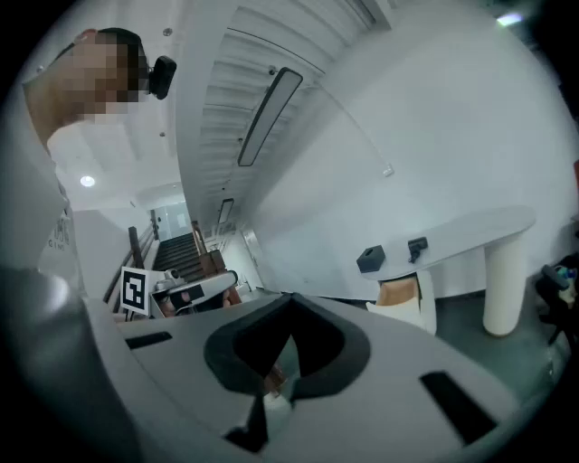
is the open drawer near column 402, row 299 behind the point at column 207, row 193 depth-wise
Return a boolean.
false
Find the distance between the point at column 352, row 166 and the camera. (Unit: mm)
1149 mm
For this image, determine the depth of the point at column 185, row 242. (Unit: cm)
360.5 cm
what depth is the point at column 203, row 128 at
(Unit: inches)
44.9 in
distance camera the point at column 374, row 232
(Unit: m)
1.164 m
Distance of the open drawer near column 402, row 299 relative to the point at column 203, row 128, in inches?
90.1 in
